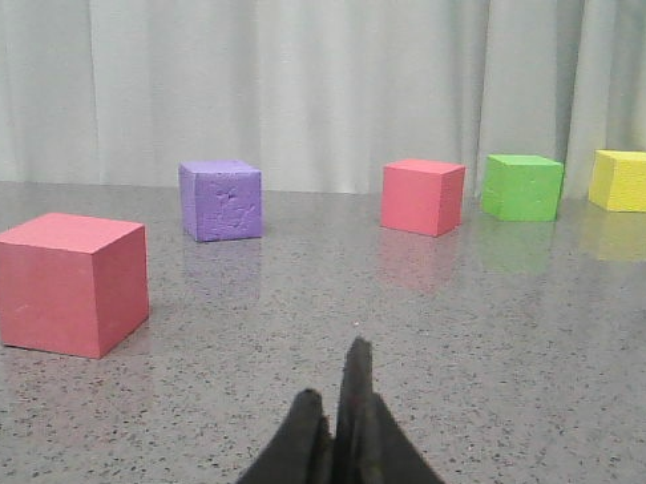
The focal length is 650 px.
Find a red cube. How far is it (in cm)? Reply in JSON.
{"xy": [68, 273], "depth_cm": 33.9}
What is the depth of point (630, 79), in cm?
77.8
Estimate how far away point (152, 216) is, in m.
0.641
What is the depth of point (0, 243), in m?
0.340
